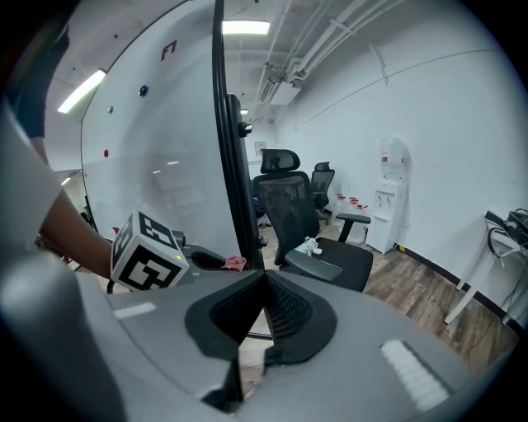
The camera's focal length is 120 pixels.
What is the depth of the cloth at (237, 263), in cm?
22.2
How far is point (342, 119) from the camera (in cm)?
159.9
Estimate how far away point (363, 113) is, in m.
1.198
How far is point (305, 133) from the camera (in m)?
2.716
